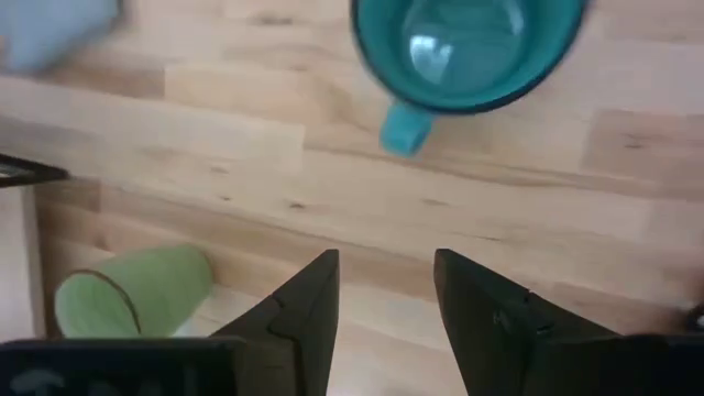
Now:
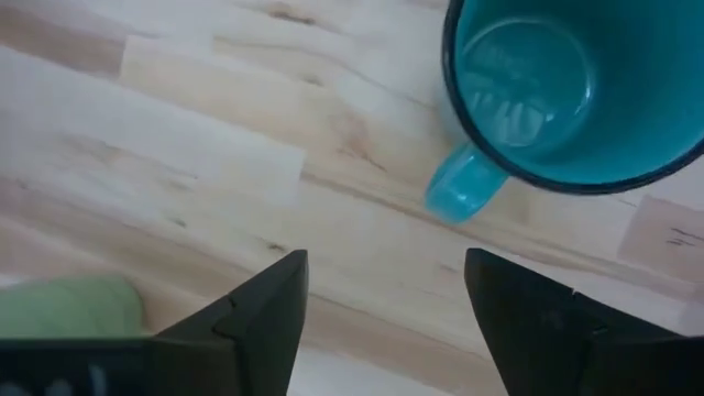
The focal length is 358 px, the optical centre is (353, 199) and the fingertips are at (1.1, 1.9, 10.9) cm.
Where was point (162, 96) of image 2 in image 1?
[195, 104]
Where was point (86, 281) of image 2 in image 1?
[169, 251]
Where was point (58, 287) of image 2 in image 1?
[151, 254]
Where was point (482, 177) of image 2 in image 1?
[413, 121]
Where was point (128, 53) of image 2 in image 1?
[167, 77]
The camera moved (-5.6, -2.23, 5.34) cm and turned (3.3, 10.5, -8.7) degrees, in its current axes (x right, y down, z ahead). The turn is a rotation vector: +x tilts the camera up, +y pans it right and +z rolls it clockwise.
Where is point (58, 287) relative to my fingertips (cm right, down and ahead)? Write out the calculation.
Same point in image 1: (151, 254)
Lens distortion: small
Corrected for the turn = (151, 254) rotated by (-3.3, -10.5, 8.7) degrees = (42, 243)
Disparity in y = 243 - 287 = -44 px
Pixels from centre = 243 - 199 = 44 px
Depth = (focal length · move down - pixels from centre · move ahead) / disparity = (358 · (-2.23) - 44 · 5.34) / (-44) = (-798.34 - 234.96) / (-44) = -1033.3 / (-44) = 23.5 cm
Right of the camera ≈ -19.6 cm
Down from the camera ≈ 5.8 cm
From the fingertips = (right, down, depth) - fingertips = (-19.6, 5.8, 23.5) - (1.1, 1.9, 10.9) = (-20.7, 3.9, 12.6) cm
Between the fingers? no
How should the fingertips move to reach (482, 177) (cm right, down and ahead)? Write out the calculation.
Same point in image 1: (413, 121)
Lens distortion: small
Corrected for the turn = (413, 121) rotated by (-3.3, -10.5, 8.7) degrees = (356, 148)
Disparity in x = 356 - 482 = -126 px
Pixels from centre = 356 - 353 = 3 px
Depth = (focal length · move right - pixels from centre · move ahead) / disparity = (358 · (-5.6) - 3 · 5.34) / (-126) = (-2004.8 - 16.02) / (-126) = -2020.82 / (-126) = 16.0 cm
Right of the camera = (x - centre x) · depth / focal length = (482 - 353) · 16.0 / 358 = 5.8 cm
Down from the camera = (y - centre y) · depth / focal length = (177 - 199) · 16.0 / 358 = -1.0 cm
From the fingertips = (right, down, depth) - fingertips = (5.8, -1.0, 16.0) - (1.1, 1.9, 10.9) = (4.7, -2.9, 5.1) cm
Between the fingers? no
